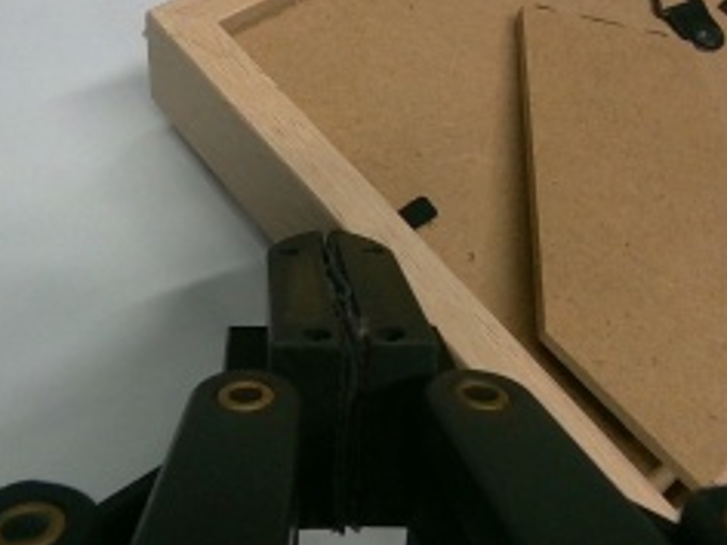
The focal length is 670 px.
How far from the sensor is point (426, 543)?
0.238 feet

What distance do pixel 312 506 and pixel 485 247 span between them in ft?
0.193

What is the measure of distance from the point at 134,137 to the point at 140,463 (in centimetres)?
6.8

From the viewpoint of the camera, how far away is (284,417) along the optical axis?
0.065 metres

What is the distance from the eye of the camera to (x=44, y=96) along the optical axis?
13.5cm

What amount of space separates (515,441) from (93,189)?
98 mm

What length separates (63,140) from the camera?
0.431ft

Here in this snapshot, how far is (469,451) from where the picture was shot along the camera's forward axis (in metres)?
0.064

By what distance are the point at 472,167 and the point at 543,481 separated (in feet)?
0.254

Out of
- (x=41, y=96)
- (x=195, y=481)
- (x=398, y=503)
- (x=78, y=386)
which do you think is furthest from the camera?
(x=41, y=96)

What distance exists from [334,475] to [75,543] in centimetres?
3.1

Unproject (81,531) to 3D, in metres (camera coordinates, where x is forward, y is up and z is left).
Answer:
(0.053, -0.022, 0.024)

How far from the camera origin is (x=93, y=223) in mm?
125

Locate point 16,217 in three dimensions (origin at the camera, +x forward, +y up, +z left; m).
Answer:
(0.122, 0.011, 0.067)

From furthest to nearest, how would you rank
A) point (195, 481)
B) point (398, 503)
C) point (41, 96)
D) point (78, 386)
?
point (41, 96), point (78, 386), point (398, 503), point (195, 481)

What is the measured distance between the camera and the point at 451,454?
6.6 cm

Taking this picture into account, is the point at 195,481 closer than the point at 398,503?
Yes

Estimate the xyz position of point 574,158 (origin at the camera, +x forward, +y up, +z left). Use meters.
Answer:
(0.130, 0.021, -0.038)

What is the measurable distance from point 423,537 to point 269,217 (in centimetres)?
6.2

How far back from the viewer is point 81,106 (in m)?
0.136

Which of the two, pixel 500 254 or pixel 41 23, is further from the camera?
pixel 41 23

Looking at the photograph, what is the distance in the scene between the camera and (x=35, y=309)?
0.377 feet

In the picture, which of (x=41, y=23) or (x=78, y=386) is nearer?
(x=78, y=386)
